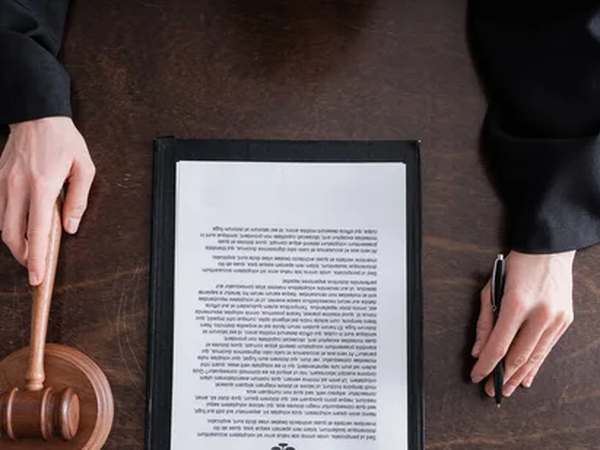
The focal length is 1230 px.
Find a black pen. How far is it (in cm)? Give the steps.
Location: (497, 310)
Opposite edges: (498, 254), (498, 406)
Span in pixels = 406 − 254 = 152 px
Physical span ≈ 13.4 cm
Distance from the camera = focal length × physical span ÷ span in pixels = 1230 × 13.4 ÷ 152 = 108.4 cm
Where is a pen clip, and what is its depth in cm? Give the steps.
Location: (497, 281)
Opposite edges: (494, 309), (498, 254)
Span in pixels = √((498 − 494)² + (309 − 254)²) = 55 px
Physical span ≈ 4.8 cm
Distance from the camera = focal length × physical span ÷ span in pixels = 1230 × 4.8 ÷ 55 = 107.3 cm
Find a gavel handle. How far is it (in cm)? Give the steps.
Location: (44, 306)
Opposite edges: (31, 389), (60, 196)
Span in pixels = √((60 − 31)² + (389 − 196)²) = 195 px
Physical span ≈ 16.8 cm
Distance from the camera = focal length × physical span ÷ span in pixels = 1230 × 16.8 ÷ 195 = 106.0 cm
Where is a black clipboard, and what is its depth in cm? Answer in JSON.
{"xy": [165, 328], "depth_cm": 109.6}
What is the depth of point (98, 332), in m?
1.096
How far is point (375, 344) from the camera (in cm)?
109.3
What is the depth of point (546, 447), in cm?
108.8
